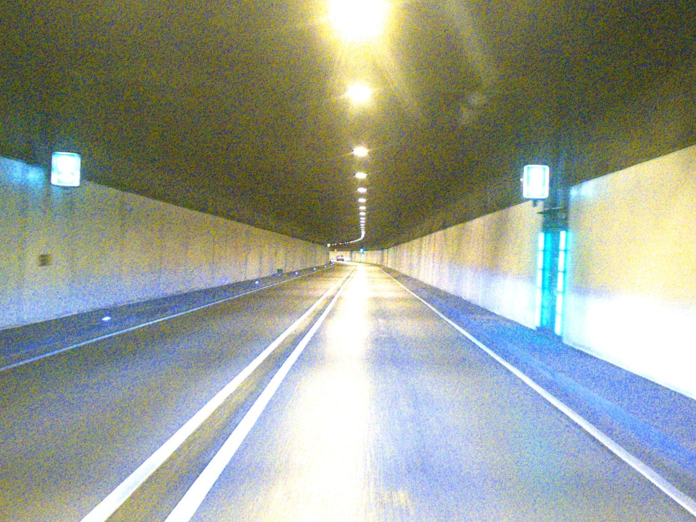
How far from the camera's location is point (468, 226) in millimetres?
30353

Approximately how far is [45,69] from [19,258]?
10.9 feet

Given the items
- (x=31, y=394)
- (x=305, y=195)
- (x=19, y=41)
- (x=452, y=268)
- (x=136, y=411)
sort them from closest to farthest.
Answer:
(x=136, y=411) < (x=31, y=394) < (x=19, y=41) < (x=452, y=268) < (x=305, y=195)

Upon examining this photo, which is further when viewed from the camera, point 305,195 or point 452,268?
point 305,195

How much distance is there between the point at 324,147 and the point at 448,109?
5.85 meters

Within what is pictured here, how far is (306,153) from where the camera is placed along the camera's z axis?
30.0m

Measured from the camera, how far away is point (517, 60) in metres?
15.0

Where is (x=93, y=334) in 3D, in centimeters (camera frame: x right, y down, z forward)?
(-457, 127, 1593)

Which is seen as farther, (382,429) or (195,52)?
(195,52)

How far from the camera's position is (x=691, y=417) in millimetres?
8336

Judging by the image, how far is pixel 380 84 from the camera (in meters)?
17.6

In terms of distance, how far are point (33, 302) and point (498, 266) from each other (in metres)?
11.9

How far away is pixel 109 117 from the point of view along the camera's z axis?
2010 cm

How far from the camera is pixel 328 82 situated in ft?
57.6

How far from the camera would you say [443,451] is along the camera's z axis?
7.06 meters

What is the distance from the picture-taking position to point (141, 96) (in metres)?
22.7

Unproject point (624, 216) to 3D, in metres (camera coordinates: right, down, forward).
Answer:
(3.86, -0.59, 11.97)

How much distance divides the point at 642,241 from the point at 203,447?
6.63m

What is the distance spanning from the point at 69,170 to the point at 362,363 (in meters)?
7.22

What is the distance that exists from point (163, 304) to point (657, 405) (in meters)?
16.5

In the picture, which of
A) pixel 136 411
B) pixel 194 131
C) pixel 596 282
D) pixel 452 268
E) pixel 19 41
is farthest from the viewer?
pixel 452 268

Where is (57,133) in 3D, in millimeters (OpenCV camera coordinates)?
(-5513, -2307, 16856)

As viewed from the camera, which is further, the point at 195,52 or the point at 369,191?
the point at 369,191
